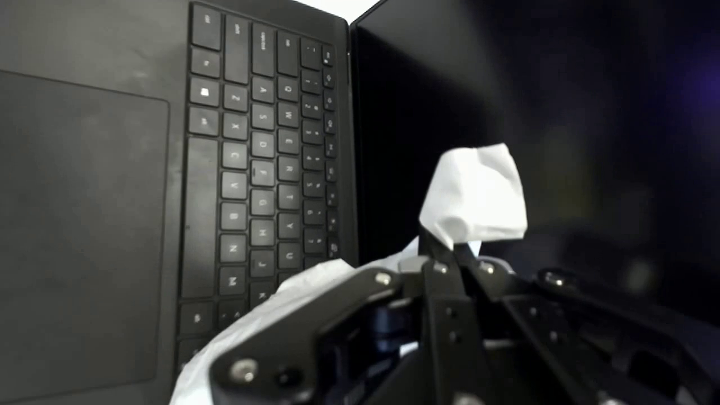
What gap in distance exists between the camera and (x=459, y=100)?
24.8 centimetres

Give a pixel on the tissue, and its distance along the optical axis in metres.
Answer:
[476,193], 0.152 metres

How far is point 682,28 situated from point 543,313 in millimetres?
146

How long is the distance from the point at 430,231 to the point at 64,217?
0.182 metres

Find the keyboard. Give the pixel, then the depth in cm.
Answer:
[261,146], 26.8 cm

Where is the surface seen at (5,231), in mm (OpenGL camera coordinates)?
(-167, -12, -193)

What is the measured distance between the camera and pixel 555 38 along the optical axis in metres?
0.206

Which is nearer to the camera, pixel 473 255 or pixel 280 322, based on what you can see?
pixel 280 322

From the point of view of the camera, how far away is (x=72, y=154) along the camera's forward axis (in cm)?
21.2

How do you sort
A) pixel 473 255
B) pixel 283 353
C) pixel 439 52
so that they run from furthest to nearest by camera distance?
pixel 439 52 > pixel 473 255 > pixel 283 353

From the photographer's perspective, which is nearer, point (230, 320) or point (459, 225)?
point (459, 225)

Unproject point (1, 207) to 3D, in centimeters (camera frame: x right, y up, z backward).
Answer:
(-17.0, -0.1, -19.4)

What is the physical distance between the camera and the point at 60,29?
218 millimetres

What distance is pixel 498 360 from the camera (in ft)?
0.296

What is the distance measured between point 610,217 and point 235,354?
0.534 feet

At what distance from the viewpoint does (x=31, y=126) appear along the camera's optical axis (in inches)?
8.06

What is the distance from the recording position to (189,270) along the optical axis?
23.2 centimetres

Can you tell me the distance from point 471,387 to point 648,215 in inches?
5.44

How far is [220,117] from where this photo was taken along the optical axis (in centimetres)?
25.9
